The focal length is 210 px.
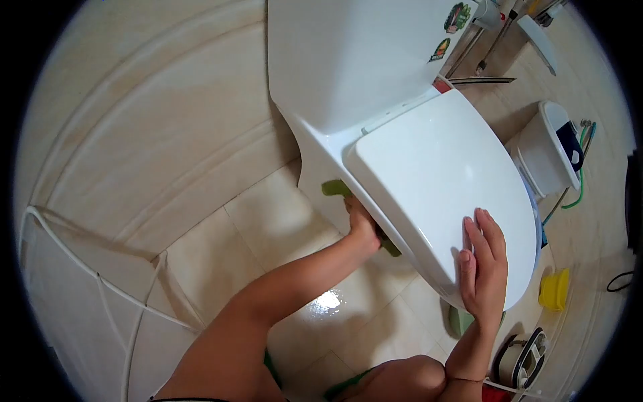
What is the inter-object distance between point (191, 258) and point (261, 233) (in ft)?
0.857

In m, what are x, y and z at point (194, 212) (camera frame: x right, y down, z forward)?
(-0.403, 0.031, 0.533)

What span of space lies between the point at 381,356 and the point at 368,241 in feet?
1.714

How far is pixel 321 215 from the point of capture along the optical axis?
66.9 centimetres

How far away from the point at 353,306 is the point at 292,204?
380 millimetres

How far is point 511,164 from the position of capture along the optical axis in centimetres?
32.0

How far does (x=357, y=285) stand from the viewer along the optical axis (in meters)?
0.608

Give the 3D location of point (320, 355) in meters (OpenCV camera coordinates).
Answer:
(-0.021, 0.483, 0.520)

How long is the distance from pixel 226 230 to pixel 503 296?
0.703 m

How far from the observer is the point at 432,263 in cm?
24.5

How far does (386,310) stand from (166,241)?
77.2cm

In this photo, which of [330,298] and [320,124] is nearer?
[320,124]

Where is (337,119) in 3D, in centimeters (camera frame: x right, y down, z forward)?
(1.5, -12.6, 29.8)

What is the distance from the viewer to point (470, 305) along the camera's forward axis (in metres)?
0.200

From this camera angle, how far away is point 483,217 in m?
0.233

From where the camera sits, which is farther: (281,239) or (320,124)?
(281,239)

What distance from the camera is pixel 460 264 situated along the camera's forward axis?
219 millimetres

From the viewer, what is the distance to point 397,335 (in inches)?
23.04

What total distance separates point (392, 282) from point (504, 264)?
1.589ft

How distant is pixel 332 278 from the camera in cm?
31.3
